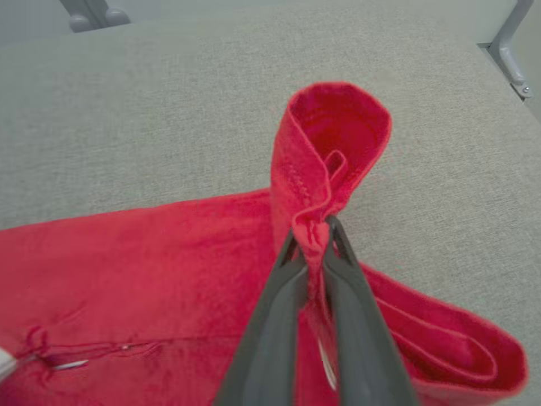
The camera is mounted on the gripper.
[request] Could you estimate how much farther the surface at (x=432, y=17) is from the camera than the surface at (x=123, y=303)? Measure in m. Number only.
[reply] 0.139
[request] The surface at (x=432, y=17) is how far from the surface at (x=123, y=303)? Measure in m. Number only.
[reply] 0.423
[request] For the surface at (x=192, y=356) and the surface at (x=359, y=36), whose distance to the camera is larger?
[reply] surface at (x=359, y=36)
